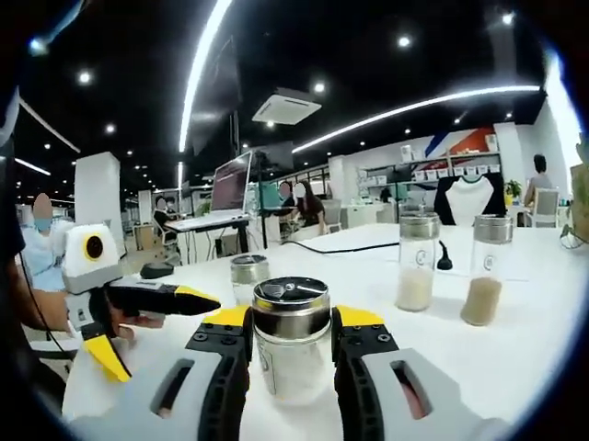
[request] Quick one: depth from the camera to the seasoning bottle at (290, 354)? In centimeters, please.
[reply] approximately 8.7 cm
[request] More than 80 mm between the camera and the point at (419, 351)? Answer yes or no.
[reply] yes
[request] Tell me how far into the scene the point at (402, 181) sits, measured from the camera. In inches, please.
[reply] approximately 121.8 in
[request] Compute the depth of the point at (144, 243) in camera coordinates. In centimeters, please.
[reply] approximately 403.3 cm
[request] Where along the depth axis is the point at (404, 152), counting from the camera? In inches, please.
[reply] approximately 162.2 in
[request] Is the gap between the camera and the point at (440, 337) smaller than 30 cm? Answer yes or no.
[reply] yes
